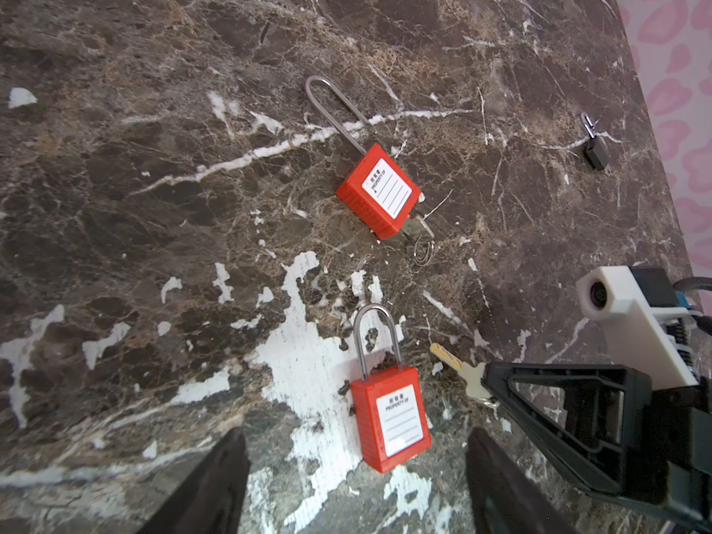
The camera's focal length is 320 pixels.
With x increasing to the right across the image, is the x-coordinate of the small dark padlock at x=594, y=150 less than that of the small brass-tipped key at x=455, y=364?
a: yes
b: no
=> b
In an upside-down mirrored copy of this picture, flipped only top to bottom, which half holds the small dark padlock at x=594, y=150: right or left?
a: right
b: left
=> a
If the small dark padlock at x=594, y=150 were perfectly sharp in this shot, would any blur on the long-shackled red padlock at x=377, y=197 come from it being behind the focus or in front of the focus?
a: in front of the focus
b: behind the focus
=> a
